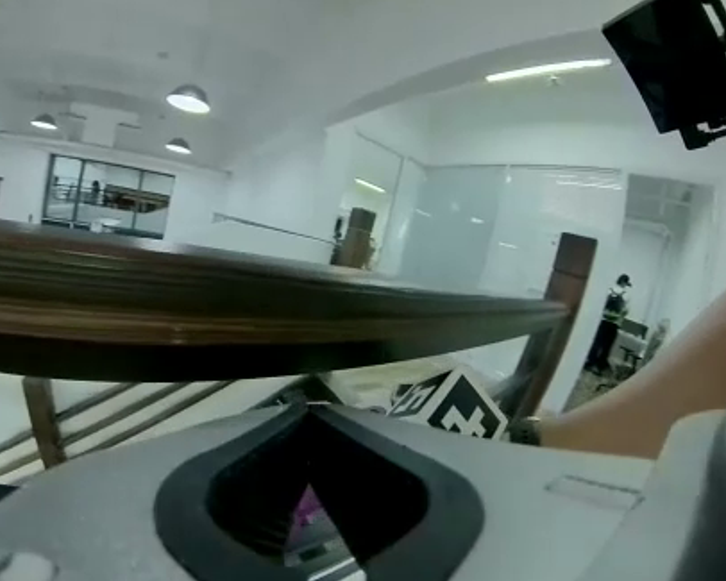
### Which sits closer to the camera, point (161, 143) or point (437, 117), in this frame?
Point (437, 117)

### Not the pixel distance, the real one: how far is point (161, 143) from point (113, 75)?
About 1.94 metres

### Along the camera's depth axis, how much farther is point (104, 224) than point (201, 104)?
About 2.37 metres

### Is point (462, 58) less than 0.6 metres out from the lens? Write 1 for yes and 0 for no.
0

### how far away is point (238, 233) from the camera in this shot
About 1.49 metres

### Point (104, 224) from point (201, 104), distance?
About 5.21 metres

